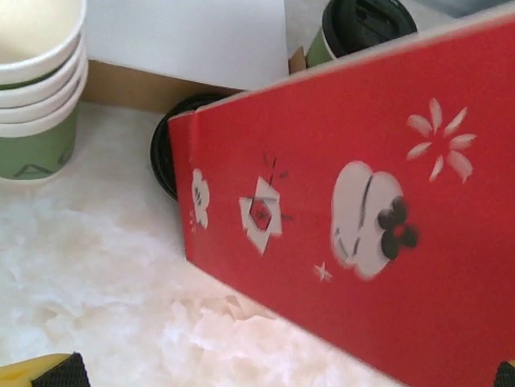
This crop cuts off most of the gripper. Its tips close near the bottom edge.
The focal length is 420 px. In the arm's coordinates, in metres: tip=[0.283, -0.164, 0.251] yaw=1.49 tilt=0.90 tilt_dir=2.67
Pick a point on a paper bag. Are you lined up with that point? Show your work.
Paper bag: at (399, 214)
Going straight down, the gripper lands at: (145, 377)
Error right in the picture ≈ 0.047 m
Error up in the picture ≈ 0.054 m
Picture right, in the arm's axes = (cos(yaw), sin(yaw)) = (cos(1.49), sin(1.49)) = (0.081, 0.997)
Picture up, in the arm's axes = (-sin(yaw), cos(yaw)) = (-0.997, 0.081)
Move = error right × picture right + error up × picture up = 0.047 × (0.081, 0.997) + 0.054 × (-0.997, 0.081) = (-0.050, 0.051) m
Goal = tip + move = (0.283, -0.164) + (-0.050, 0.051) = (0.233, -0.113) m
Distance to move = √((-0.050)² + 0.051²) = 0.071 m
Lined up (within 0.02 m)? 0.071 ≥ 0.02, so no
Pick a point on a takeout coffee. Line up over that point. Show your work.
Takeout coffee: at (367, 19)
Going straight down, the gripper lands at: (145, 377)
Error right in the picture ≈ 0.117 m
Error up in the picture ≈ 0.266 m
Picture right, in the arm's axes = (cos(yaw), sin(yaw)) = (cos(1.49), sin(1.49)) = (0.081, 0.997)
Picture up, in the arm's axes = (-sin(yaw), cos(yaw)) = (-0.997, 0.081)
Move = error right × picture right + error up × picture up = 0.117 × (0.081, 0.997) + 0.266 × (-0.997, 0.081) = (-0.256, 0.138) m
Goal = tip + move = (0.283, -0.164) + (-0.256, 0.138) = (0.027, -0.026) m
Distance to move = √((-0.256)² + 0.138²) = 0.291 m
Lined up before moving (within 0.02 m)? 0.291 ≥ 0.02, so no
